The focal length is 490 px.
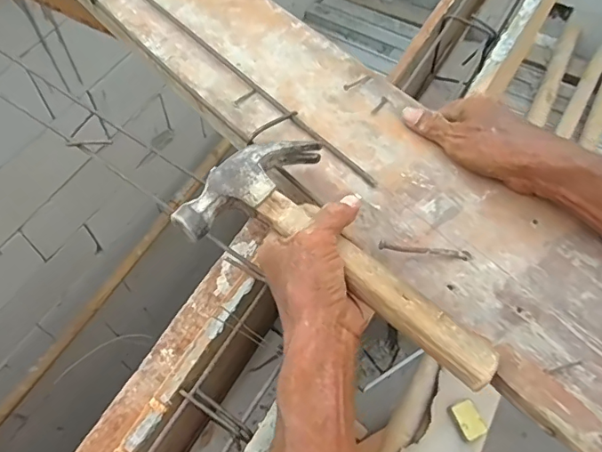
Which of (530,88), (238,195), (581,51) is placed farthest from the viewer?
(581,51)

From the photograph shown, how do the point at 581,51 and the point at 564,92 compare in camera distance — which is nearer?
the point at 564,92

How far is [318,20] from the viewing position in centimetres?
229.5

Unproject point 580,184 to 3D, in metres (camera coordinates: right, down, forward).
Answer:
(0.207, -0.031, 0.385)

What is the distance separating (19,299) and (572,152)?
5.479 feet

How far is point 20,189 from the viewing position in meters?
1.309

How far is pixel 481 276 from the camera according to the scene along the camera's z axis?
39.6 centimetres

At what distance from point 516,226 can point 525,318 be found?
8.2cm

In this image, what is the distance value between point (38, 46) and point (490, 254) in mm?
1135

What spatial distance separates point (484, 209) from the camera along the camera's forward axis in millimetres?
429

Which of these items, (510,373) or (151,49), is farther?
(151,49)

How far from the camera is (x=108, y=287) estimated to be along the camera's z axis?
180.9 centimetres

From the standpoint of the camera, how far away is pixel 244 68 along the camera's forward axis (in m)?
0.518

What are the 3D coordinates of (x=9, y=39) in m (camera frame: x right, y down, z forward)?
(-0.645, -0.413, 1.050)

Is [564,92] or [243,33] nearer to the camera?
[243,33]

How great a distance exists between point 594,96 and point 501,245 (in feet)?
7.043

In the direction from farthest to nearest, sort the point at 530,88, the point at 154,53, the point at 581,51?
the point at 581,51
the point at 530,88
the point at 154,53

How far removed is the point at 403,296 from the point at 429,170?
0.146 metres

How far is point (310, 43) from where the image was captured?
54.3 centimetres

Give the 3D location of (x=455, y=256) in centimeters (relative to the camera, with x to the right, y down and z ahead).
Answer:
(12.1, 2.4, 40.0)

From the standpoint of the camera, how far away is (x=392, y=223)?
1.369ft

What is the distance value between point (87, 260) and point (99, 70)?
2.358 ft

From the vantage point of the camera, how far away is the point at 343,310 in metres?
0.344
